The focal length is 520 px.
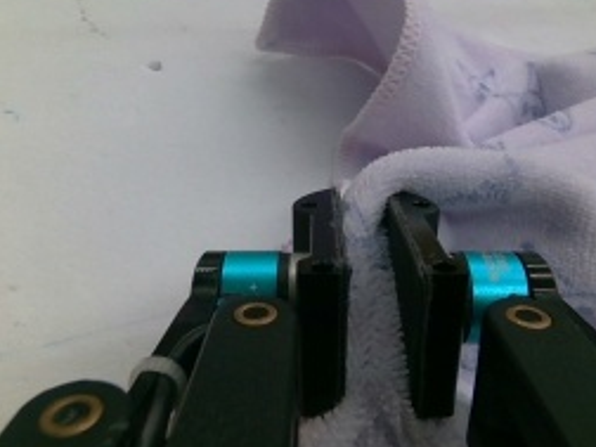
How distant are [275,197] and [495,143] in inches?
3.49

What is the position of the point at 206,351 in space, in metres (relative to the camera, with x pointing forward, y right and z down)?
(0.064, -0.011, 0.016)

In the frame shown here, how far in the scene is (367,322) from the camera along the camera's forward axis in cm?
10.4

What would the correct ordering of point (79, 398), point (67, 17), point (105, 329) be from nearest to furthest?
1. point (79, 398)
2. point (105, 329)
3. point (67, 17)

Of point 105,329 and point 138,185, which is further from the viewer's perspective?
point 138,185

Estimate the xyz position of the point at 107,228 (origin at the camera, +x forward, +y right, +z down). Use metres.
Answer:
(0.156, -0.057, 0.001)

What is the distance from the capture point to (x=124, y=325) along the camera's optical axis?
137mm

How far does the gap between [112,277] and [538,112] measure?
182 millimetres

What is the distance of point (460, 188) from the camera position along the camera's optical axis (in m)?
0.14

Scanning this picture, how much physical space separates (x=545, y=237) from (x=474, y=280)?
0.07m

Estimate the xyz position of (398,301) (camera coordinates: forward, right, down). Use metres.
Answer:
(0.102, 0.020, 0.015)

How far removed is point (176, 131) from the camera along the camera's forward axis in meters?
0.19

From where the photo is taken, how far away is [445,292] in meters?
0.08

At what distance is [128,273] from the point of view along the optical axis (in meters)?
0.15

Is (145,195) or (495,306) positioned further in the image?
(145,195)

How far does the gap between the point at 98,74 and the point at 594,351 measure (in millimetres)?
195

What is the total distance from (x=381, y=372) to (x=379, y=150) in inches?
4.08

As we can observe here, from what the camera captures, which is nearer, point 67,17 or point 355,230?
point 355,230

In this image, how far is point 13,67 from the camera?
19.6 cm

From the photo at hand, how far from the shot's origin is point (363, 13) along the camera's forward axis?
0.21 m

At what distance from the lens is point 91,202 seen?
0.529ft

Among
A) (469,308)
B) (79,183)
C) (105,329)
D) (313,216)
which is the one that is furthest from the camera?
(79,183)

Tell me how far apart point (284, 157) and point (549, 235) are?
0.308 feet
